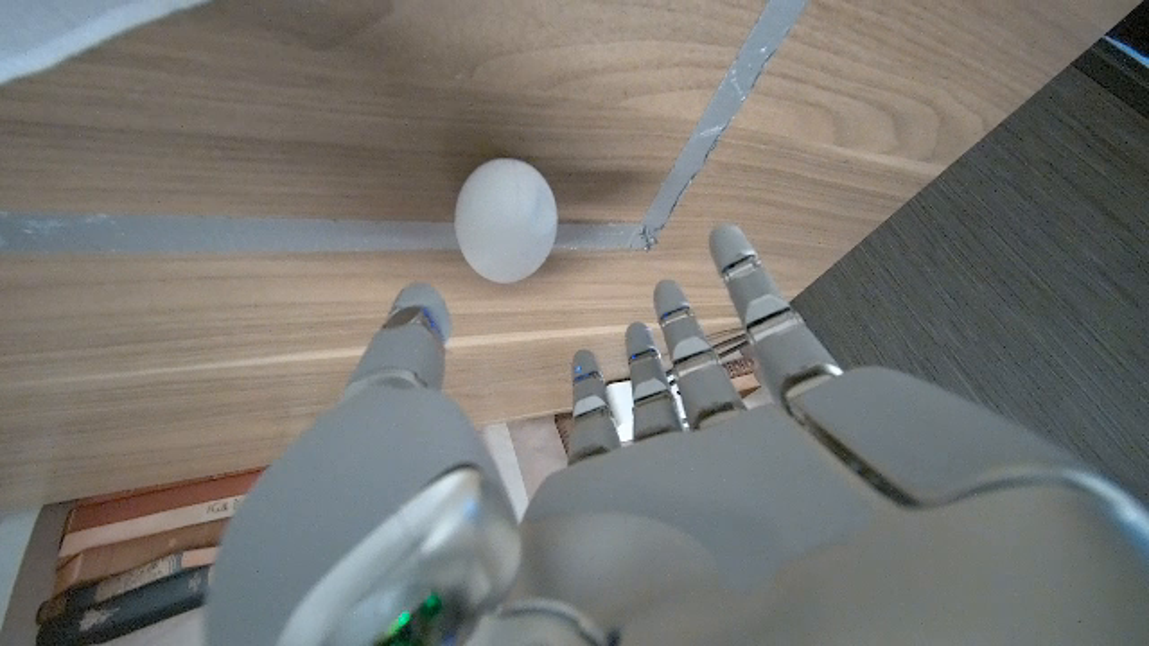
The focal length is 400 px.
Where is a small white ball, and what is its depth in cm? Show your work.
Location: (507, 219)
Edges: (455, 220), (557, 220)
Apparent size = 557 − 455 = 102 px
Actual size ≈ 4.2 cm
Depth = focal length × actual size ÷ apparent size = 400 × 4.2 ÷ 102 = 16.5 cm
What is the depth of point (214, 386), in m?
0.248
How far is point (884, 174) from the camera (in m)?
0.282
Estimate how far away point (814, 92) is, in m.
0.203
